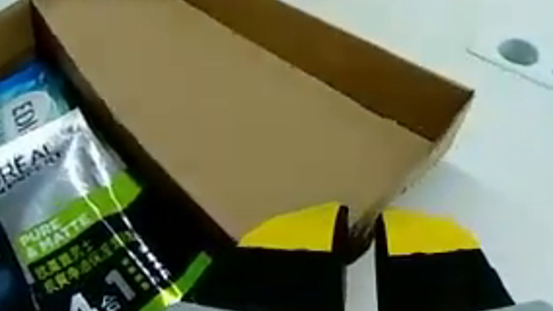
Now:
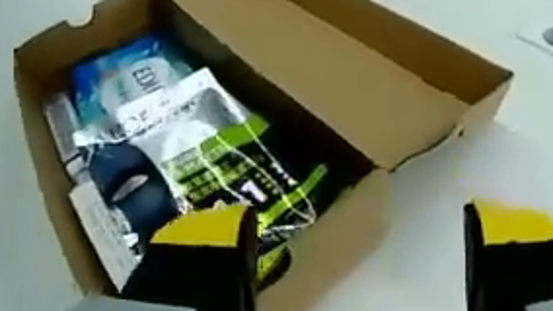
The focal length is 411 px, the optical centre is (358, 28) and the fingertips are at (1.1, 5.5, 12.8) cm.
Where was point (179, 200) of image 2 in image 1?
[33, 290]
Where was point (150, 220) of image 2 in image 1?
out of view
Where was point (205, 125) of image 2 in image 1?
[72, 184]
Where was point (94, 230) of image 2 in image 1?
out of view
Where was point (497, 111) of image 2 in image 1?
[453, 142]
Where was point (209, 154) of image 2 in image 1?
[68, 228]
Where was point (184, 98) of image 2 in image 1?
[50, 147]
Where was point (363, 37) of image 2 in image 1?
[284, 53]
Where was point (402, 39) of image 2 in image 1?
[332, 54]
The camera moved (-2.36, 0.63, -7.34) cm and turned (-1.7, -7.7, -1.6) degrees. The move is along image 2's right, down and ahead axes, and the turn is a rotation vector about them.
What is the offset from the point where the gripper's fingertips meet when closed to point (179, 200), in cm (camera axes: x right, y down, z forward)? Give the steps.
In image 1: (33, 290)
Lens distortion: too large to triangulate
Estimated depth ~ 19.5 cm
Right of the camera ~ -9.8 cm
Down from the camera ~ 9.4 cm
From the fingertips = (right, down, depth) - fingertips = (-9.8, 9.4, 19.5) - (1.1, 5.5, 12.8) = (-10.9, 3.9, 6.7) cm
Would the fingertips close on that exact spot? no
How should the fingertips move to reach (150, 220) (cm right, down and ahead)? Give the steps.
In image 1: out of view, so can't triangulate
Estimated depth ~ 18.1 cm
Right of the camera ~ -11.0 cm
Down from the camera ~ 10.3 cm
From the fingertips = (right, down, depth) - fingertips = (-11.0, 10.3, 18.1) - (1.1, 5.5, 12.8) = (-12.1, 4.8, 5.3) cm
Would the fingertips close on that exact spot? no
